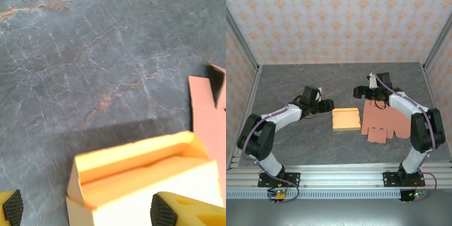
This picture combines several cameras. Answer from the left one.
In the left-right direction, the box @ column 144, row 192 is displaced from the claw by 1.7 inches to the right.
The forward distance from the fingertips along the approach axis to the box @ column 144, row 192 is 1.9 inches.
